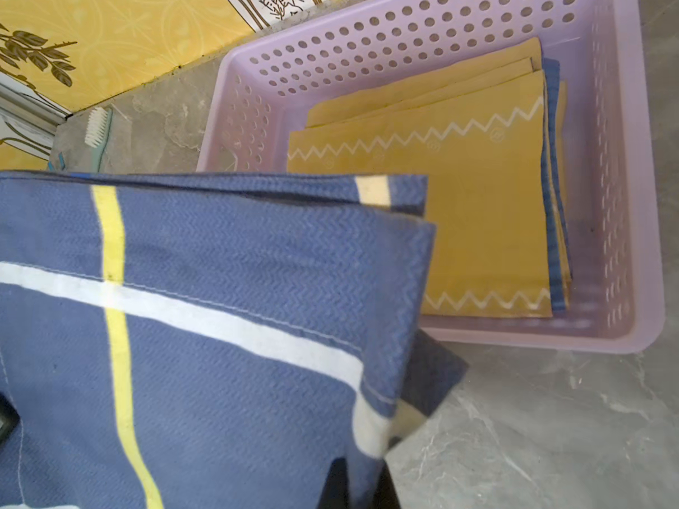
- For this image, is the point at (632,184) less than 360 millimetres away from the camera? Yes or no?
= yes
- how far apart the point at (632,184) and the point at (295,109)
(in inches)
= 13
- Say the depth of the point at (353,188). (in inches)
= 3
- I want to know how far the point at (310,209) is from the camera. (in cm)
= 9
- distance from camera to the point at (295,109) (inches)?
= 17
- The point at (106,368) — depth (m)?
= 0.14
